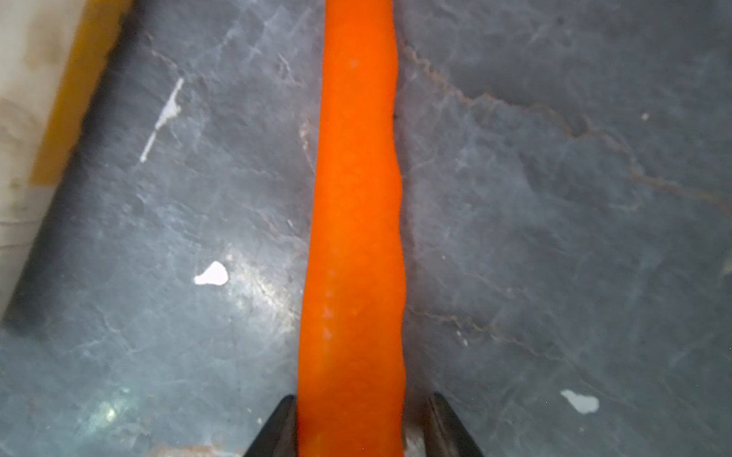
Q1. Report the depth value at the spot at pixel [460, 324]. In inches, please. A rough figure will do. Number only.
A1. 4

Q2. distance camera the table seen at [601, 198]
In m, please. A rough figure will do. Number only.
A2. 0.09

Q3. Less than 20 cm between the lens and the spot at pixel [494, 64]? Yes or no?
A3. Yes.

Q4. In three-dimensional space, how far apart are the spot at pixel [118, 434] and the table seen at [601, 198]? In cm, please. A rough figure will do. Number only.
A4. 16

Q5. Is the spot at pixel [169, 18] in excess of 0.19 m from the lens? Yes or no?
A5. No.

